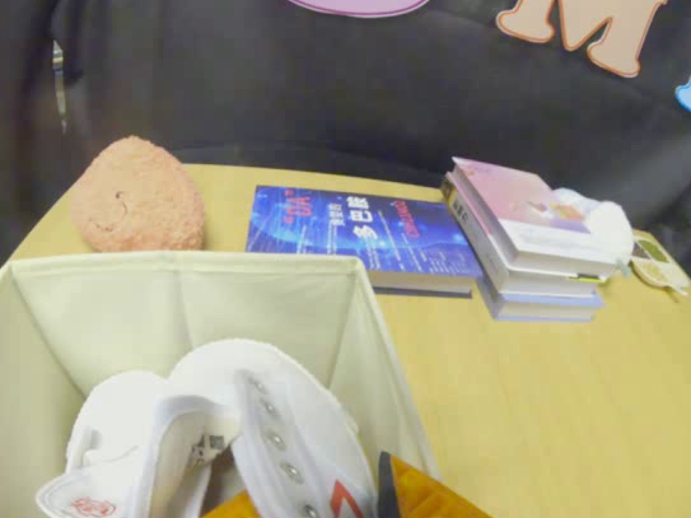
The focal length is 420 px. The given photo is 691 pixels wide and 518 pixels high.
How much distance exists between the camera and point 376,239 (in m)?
0.466

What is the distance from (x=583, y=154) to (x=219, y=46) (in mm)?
728

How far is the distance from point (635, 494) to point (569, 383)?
0.527 ft

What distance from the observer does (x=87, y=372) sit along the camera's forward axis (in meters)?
0.230

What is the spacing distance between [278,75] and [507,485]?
0.717 metres

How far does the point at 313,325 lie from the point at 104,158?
0.347 meters

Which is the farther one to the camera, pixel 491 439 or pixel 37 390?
pixel 491 439

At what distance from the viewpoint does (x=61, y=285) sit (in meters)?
0.192

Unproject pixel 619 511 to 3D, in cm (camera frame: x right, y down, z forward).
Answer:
(24.8, 25.2, 24.8)

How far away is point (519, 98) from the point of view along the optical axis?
0.676 meters

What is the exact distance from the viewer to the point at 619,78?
632 millimetres

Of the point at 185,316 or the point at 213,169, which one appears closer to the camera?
the point at 185,316

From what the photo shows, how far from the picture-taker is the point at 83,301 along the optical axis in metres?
0.200

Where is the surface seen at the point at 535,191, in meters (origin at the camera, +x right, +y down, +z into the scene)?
(0.270, -0.118, 0.554)

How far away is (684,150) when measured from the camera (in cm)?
71.7

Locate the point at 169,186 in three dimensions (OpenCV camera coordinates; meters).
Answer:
(-0.181, -0.090, 0.401)

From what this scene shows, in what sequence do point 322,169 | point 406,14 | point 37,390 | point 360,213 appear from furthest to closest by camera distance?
point 322,169 → point 406,14 → point 360,213 → point 37,390

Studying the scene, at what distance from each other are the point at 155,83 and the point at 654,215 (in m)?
1.122

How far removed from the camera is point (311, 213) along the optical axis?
0.488 m

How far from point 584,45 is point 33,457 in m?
0.967

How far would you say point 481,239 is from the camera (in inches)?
18.90

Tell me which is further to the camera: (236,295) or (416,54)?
(416,54)

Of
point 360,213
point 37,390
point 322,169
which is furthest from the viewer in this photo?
point 322,169
